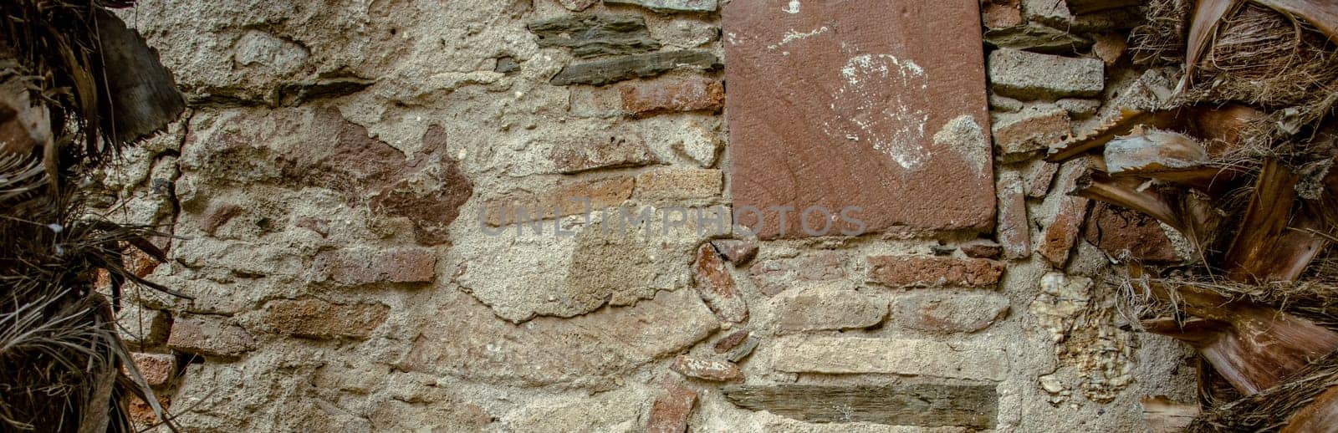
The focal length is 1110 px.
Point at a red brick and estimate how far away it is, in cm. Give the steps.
Location: (934, 272)
Endpoints: (870, 269), (1003, 274)
Span in pixels = sqrt((1003 - 870)**2 + (274 - 269)**2) = 133 px
Physical span ~ 21.0 cm
Depth = focal length * physical span / span in pixels = 1110 * 21.0 / 133 = 175.3 cm
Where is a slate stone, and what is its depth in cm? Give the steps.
Location: (635, 67)
Endpoints: (550, 80), (717, 58)
Span in pixels = sqrt((717 - 550)**2 + (80 - 58)**2) = 168 px
Physical span ~ 28.4 cm
Depth = focal length * physical span / span in pixels = 1110 * 28.4 / 168 = 187.6 cm
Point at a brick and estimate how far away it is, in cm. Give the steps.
Location: (889, 357)
Endpoints: (771, 352), (1007, 363)
Span in pixels = sqrt((1007 - 771)**2 + (363 - 352)**2) = 236 px
Physical span ~ 36.9 cm
Depth = focal length * physical span / span in pixels = 1110 * 36.9 / 236 = 173.6 cm
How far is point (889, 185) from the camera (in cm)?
177.8
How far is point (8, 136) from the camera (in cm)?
135.8
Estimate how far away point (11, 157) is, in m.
1.346
